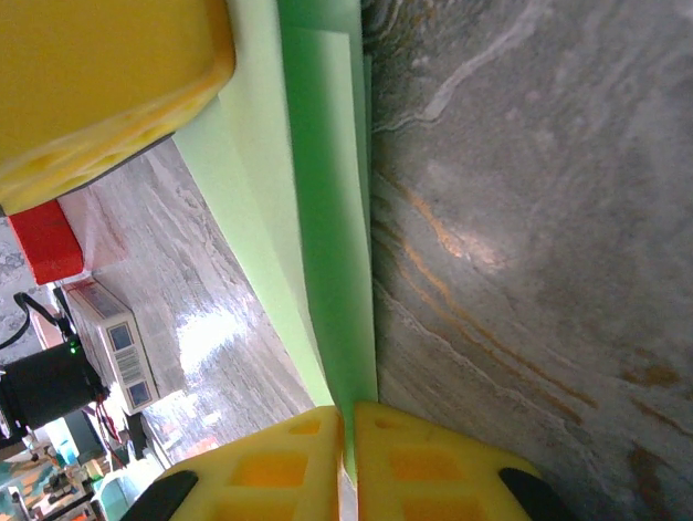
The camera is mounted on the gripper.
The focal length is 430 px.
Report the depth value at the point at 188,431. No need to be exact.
227 mm
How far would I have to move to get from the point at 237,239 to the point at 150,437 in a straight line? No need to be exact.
292 mm
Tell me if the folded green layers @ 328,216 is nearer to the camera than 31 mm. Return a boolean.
false
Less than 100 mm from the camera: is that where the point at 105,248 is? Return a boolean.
false
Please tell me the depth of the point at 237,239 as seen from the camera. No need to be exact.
109 mm
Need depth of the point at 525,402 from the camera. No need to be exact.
62 mm
